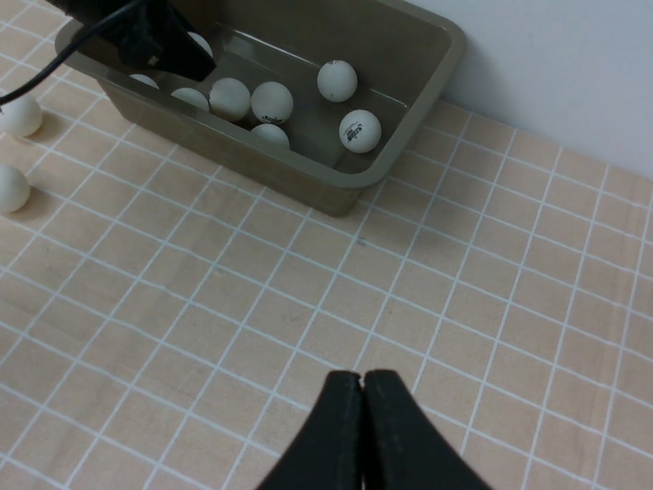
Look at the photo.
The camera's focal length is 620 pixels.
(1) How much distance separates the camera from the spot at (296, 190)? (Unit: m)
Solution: 0.535 meters
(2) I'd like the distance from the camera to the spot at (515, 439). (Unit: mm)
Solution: 455 millimeters
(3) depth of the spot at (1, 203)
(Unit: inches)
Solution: 20.2 inches
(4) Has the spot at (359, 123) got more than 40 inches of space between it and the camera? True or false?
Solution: False
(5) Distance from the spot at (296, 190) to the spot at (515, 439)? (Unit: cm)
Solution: 26.7 centimeters
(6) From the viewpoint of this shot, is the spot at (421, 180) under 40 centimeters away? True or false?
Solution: False
